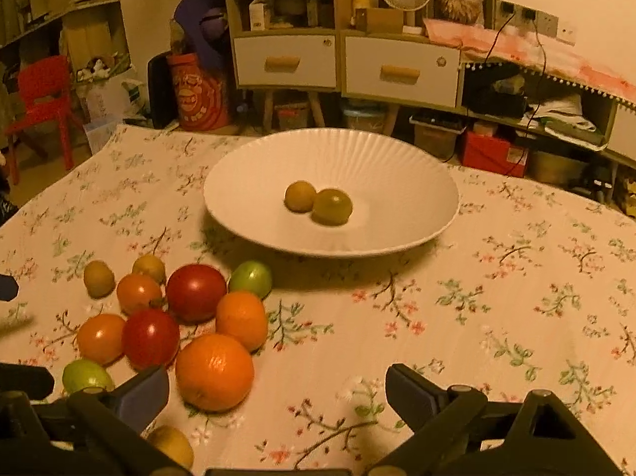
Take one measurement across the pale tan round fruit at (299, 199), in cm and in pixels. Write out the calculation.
Real span ≈ 2.8 cm
Edges: (296, 212), (304, 180)
Span in pixels = sqrt((304 - 296)^2 + (212 - 180)^2) = 33 px
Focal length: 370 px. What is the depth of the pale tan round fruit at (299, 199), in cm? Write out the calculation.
Distance = focal length * real span / span in pixels = 370 * 2.8 / 33 = 31.4 cm
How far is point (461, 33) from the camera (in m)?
0.829
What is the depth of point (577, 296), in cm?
21.9
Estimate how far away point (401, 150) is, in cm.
33.4
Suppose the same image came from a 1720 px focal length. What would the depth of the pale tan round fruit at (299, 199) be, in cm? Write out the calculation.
Distance = focal length * real span / span in pixels = 1720 * 2.8 / 33 = 145.9 cm
